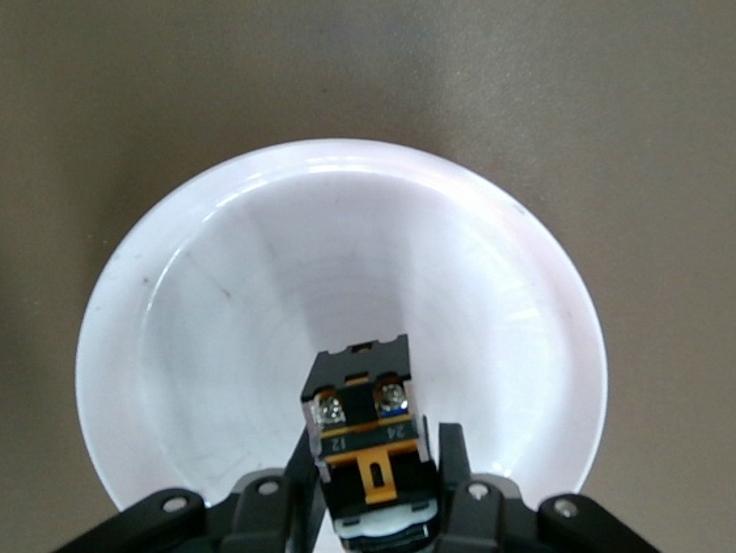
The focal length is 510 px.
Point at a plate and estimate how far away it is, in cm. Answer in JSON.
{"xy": [301, 249], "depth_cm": 17.4}
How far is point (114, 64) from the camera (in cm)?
16.4
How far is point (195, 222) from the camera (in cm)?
16.7
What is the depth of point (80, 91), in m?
0.166
